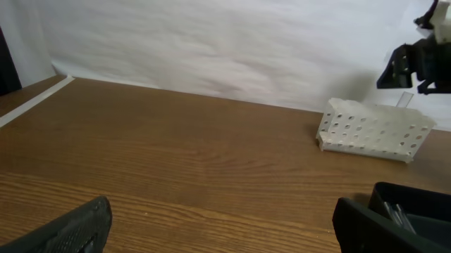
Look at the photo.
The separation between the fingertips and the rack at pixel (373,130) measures forty-four centimetres.
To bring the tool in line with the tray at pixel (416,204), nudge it right.
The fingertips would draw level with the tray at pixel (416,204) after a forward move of nineteen centimetres.
